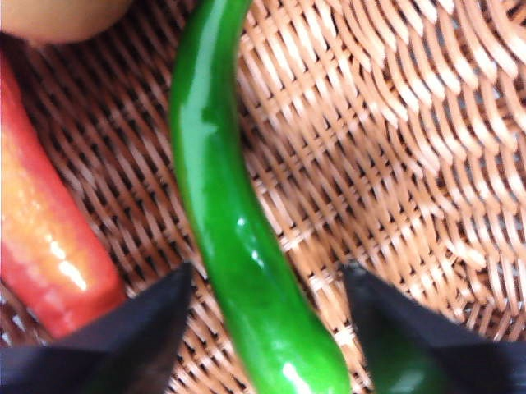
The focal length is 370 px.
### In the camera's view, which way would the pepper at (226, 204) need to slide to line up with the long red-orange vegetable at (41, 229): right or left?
Left

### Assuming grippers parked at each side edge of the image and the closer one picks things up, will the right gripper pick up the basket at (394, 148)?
Yes

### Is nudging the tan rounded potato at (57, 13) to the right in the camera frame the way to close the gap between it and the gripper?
Yes

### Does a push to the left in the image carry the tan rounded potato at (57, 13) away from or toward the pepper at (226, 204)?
Away from

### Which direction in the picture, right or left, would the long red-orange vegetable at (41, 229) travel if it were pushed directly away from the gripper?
Left

